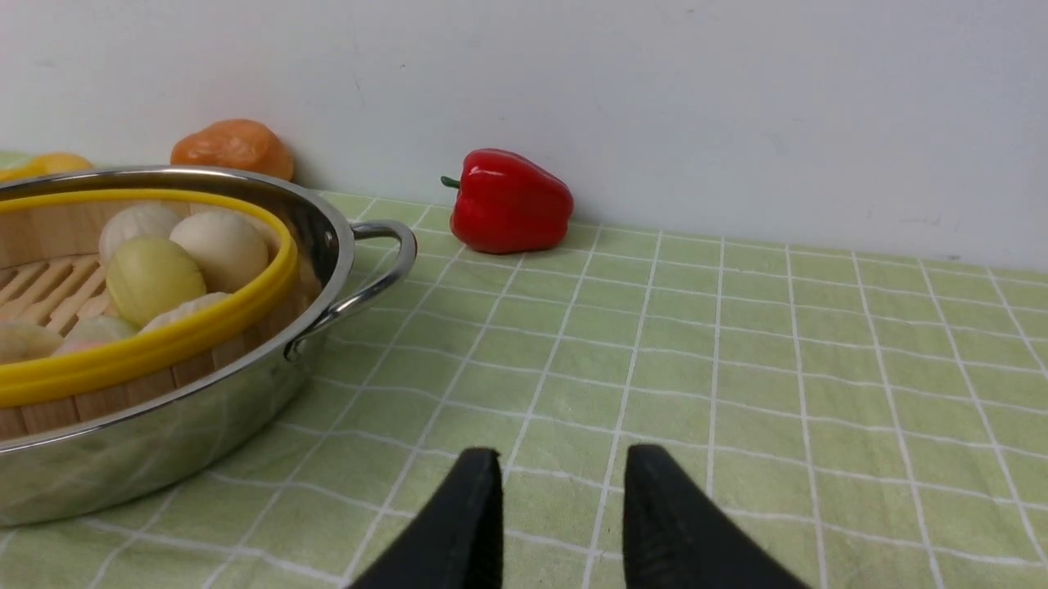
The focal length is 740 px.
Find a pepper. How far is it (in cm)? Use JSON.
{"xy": [514, 203], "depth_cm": 53.0}
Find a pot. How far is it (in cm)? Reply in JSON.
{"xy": [78, 469], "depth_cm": 29.8}
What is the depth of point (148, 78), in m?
0.628
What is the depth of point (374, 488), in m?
0.354
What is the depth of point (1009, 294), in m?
0.527
